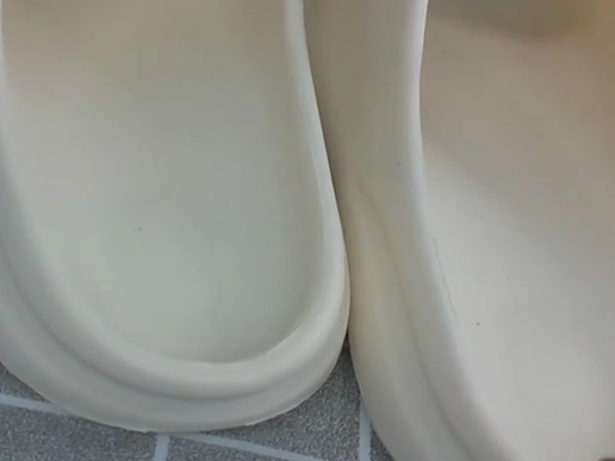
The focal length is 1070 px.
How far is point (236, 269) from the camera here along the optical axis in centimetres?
25.4

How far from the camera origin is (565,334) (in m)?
0.28

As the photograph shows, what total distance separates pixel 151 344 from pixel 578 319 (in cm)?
11.2

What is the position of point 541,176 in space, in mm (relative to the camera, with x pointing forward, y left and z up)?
(312, -66, 15)

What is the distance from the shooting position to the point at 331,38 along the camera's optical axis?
29.5 cm

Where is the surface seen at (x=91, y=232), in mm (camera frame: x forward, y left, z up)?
(255, 52, -1)

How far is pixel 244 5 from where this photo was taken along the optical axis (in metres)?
0.30

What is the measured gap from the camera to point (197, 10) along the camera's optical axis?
0.31 meters

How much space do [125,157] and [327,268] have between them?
6.6 cm

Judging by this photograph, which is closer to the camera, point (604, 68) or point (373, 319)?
point (373, 319)

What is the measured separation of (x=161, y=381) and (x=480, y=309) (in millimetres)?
93

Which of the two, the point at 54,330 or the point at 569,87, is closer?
the point at 54,330

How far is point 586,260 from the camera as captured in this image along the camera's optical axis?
0.29m

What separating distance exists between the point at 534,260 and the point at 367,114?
62 mm

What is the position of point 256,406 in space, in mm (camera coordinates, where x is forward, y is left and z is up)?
(234, 11, -39)

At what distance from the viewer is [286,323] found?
0.24m

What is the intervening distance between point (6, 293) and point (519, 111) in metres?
0.17

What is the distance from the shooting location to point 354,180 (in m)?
0.27

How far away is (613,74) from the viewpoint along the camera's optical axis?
12.35 inches

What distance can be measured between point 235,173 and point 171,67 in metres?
0.04
